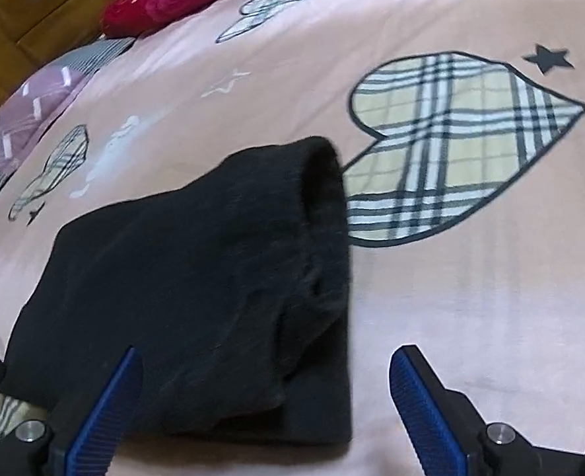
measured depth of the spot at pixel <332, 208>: 0.178 m
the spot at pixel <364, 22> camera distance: 0.418 m
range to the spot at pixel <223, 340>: 0.155 m
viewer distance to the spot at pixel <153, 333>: 0.176 m
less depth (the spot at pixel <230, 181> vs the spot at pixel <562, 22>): the spot at pixel <230, 181>
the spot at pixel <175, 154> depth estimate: 0.403 m
